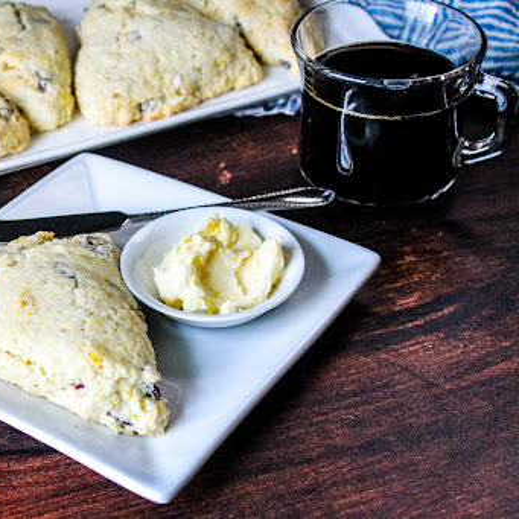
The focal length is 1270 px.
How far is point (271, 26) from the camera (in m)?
0.70
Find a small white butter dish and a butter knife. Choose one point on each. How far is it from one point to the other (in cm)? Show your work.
Small white butter dish: at (191, 224), depth ≈ 54.7 cm
Butter knife: at (122, 218), depth ≈ 56.2 cm
Difference across the image ≈ 3.0 cm
Depth difference = 56.2 - 54.7 = 1.5 cm
Straight-line distance = √(difference across the image² + depth difference²) = √(3.0² + 1.5²) = 3.4 cm
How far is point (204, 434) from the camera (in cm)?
45.9
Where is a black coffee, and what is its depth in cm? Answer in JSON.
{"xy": [379, 125], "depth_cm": 55.4}
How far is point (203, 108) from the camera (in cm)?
65.8
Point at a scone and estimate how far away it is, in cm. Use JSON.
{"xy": [54, 327], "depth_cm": 47.8}
